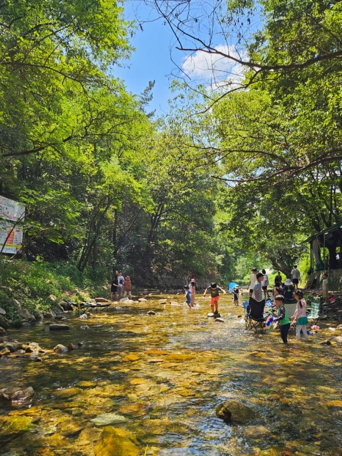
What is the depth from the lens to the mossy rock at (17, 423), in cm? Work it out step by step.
Edges: (4, 424), (31, 423)
Real span across the view: about 35.5 cm
Span in pixels = sqrt((31 - 4)^2 + (424 - 423)^2) = 27 px
Focal length: about 310 px
Distance = focal length * real span / span in pixels = 310 * 35.5 / 27 = 407.6 cm
